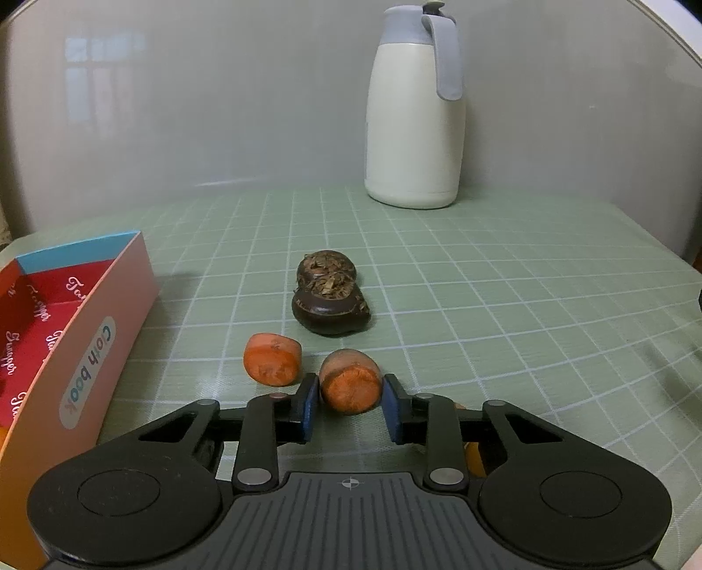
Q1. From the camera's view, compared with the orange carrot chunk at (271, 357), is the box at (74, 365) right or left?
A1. left

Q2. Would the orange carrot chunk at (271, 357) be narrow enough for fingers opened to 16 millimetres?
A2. nope

